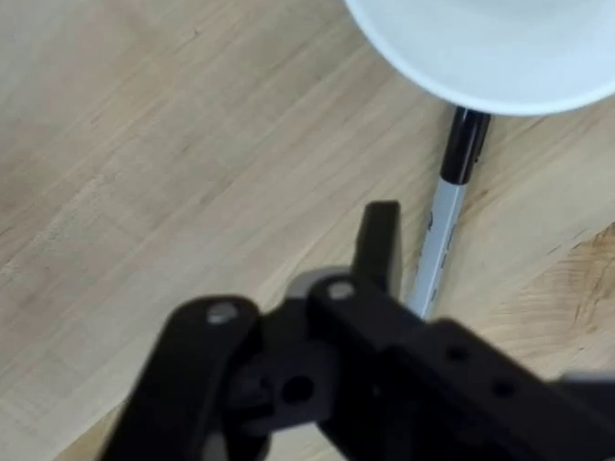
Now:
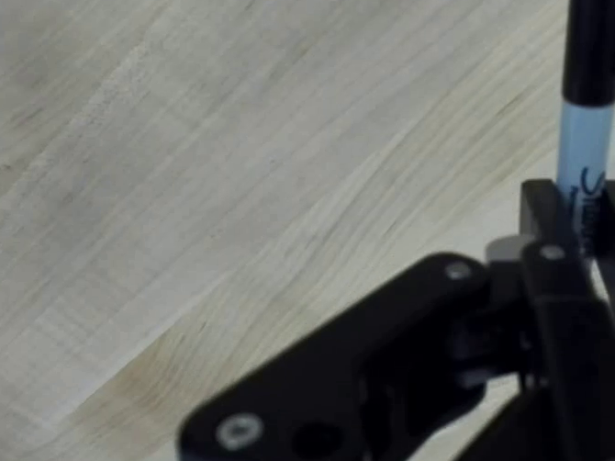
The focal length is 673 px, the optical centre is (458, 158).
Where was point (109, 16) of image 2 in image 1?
[71, 156]
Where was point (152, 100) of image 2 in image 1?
[105, 220]
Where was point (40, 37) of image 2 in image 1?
[13, 172]
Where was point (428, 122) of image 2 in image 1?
[331, 235]
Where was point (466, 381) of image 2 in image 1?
on the gripper
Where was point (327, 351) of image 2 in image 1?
on the gripper
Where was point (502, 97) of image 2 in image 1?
hidden
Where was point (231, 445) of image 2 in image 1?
on the gripper
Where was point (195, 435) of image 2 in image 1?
on the gripper
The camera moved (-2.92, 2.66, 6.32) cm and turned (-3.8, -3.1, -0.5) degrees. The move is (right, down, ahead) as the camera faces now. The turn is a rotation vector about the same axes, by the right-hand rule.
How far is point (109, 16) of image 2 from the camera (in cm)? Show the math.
Same point in image 1: (71, 156)
Lens distortion: small
Without the rotation = (71, 156) rotated by (3.8, 3.1, 0.5) degrees = (117, 109)
Disparity in y = 109 − 16 = 93 px
Pixels from centre = 109 − 158 = -49 px
Depth = (focal length × move down − pixels from centre × move ahead) / disparity = (673 × 2.66 − (-49) × 6.32) / 93 = (1790.18 − (-309.68)) / 93 = 2099.86 / 93 = 22.6 cm
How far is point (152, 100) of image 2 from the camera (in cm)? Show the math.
Same point in image 1: (105, 220)
Lens distortion: small
Without the rotation = (105, 220) rotated by (3.8, 3.1, 0.5) degrees = (151, 171)
Disparity in y = 171 − 100 = 71 px
Pixels from centre = 171 − 158 = 13 px
Depth = (focal length × move down − pixels from centre × move ahead) / disparity = (673 × 2.66 − 13 × 6.32) / 71 = (1790.18 − 82.16) / 71 = 1708.02 / 71 = 24.1 cm
